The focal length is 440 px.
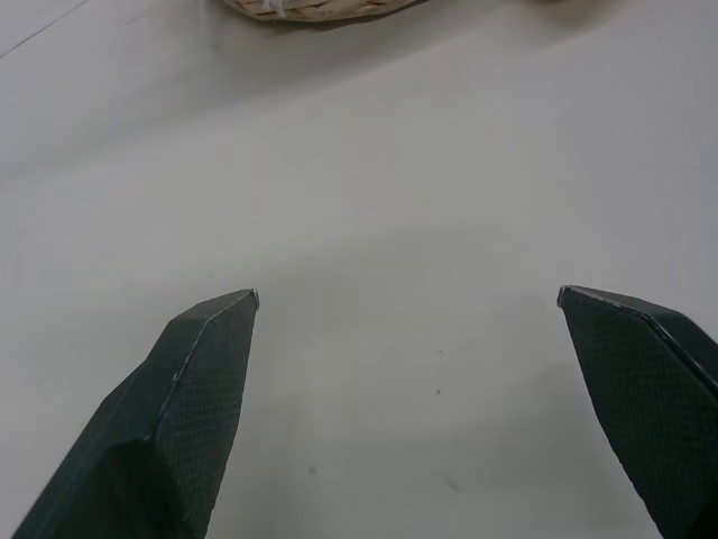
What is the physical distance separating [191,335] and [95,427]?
0.059 feet

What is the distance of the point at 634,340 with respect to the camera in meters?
0.07

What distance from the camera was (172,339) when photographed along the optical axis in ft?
0.23

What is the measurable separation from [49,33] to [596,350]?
0.36 m

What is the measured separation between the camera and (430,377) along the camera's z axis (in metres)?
0.12

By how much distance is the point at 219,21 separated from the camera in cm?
24.6

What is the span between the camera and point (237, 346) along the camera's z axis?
3.43 inches

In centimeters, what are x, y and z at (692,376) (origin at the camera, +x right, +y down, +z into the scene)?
(4.7, 1.5, 6.2)

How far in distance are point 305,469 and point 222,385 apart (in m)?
0.05

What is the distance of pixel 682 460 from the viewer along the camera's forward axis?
0.06 meters

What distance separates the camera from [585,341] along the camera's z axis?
0.09 meters

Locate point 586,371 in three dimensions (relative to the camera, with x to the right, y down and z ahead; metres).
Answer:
(0.048, 0.021, 0.092)

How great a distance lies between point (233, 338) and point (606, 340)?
71 millimetres

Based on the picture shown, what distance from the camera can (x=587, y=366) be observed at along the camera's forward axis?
0.09 meters

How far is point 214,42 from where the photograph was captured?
240 millimetres

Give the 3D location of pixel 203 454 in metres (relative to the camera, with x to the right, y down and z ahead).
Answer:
(-0.024, 0.028, 0.068)

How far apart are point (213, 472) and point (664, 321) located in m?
0.08

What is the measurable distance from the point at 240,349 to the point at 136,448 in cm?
3.4
